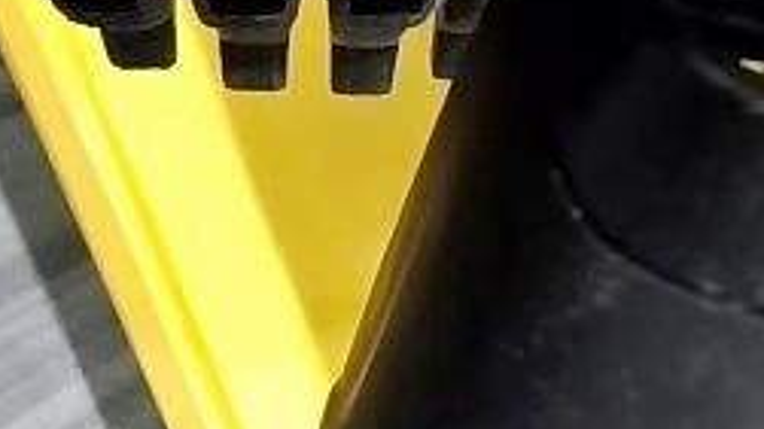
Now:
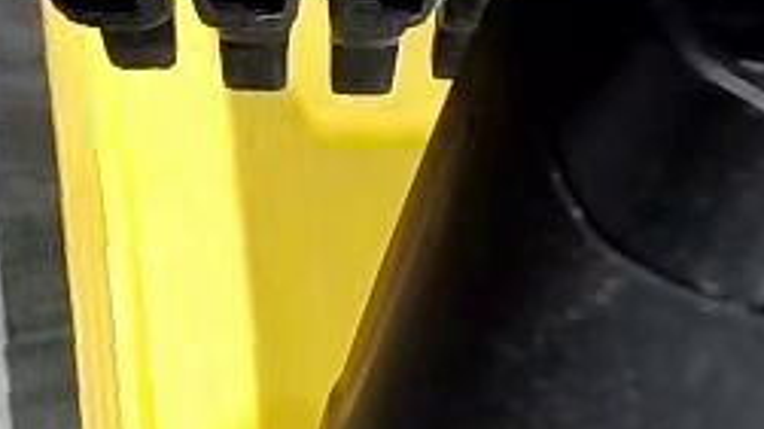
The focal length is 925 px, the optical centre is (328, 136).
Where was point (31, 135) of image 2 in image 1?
out of view
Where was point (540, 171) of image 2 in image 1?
on the gripper
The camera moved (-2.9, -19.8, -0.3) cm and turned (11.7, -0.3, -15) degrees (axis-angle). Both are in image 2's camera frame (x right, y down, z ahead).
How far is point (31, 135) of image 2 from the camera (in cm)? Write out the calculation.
Match in image 1: out of view, so can't triangulate
Estimated depth ≈ 67.9 cm
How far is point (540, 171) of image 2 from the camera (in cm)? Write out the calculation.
Match in image 1: it moves with the camera, so can't triangulate
Estimated depth ≈ 6.7 cm
